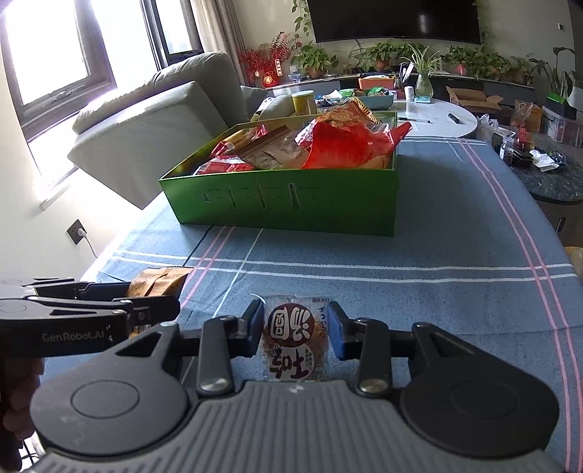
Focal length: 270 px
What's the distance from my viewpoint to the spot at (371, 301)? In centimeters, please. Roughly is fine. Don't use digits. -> nineteen centimetres
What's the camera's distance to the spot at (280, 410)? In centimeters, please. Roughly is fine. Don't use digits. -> five centimetres
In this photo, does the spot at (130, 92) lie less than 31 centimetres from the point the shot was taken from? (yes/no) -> no
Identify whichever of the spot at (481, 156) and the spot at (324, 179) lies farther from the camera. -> the spot at (481, 156)
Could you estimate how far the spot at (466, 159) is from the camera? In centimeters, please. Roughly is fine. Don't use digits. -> thirty-three centimetres
